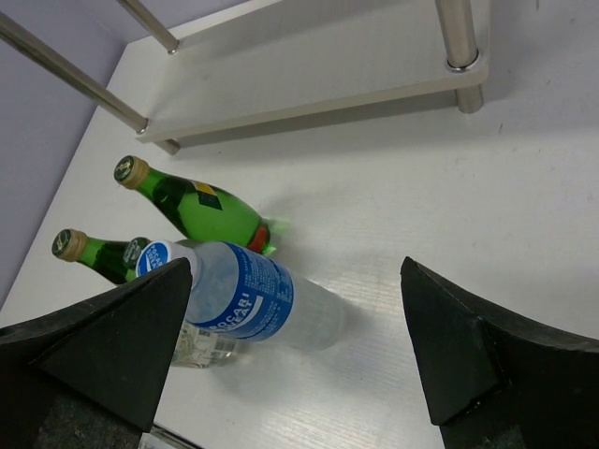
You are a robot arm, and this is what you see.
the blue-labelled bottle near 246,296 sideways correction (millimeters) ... 34 left
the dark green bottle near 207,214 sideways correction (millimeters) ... 93 left
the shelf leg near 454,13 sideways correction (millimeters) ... 118 right
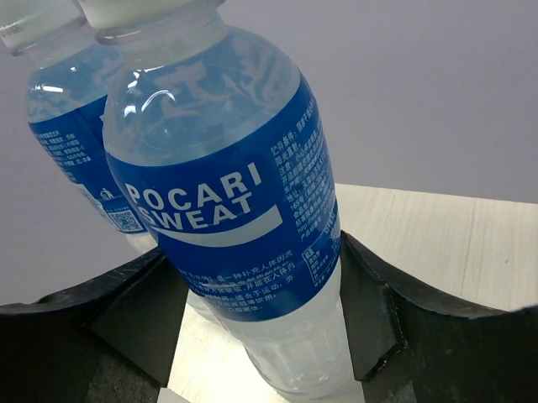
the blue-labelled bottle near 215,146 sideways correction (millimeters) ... 8 left
